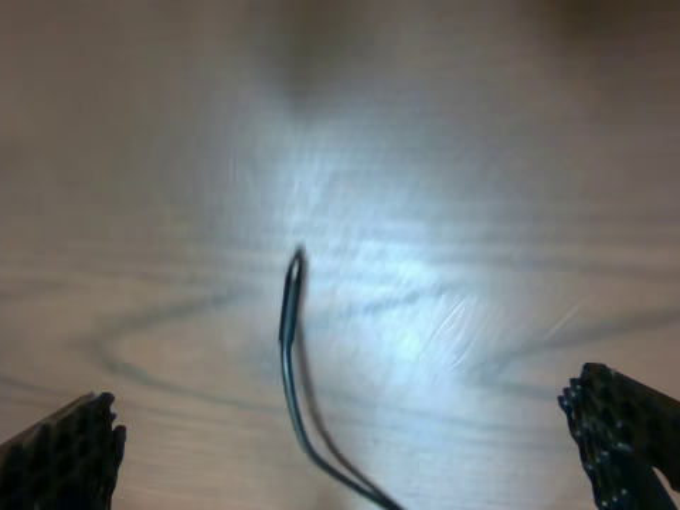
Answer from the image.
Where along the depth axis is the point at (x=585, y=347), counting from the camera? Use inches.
7.2
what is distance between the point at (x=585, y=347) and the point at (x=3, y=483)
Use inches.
7.4
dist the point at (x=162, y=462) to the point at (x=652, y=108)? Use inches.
11.4
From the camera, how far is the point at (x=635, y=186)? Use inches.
5.9
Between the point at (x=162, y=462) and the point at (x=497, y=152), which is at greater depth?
point at (x=162, y=462)
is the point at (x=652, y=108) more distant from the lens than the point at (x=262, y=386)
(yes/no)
no
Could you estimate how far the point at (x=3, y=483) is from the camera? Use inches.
2.5
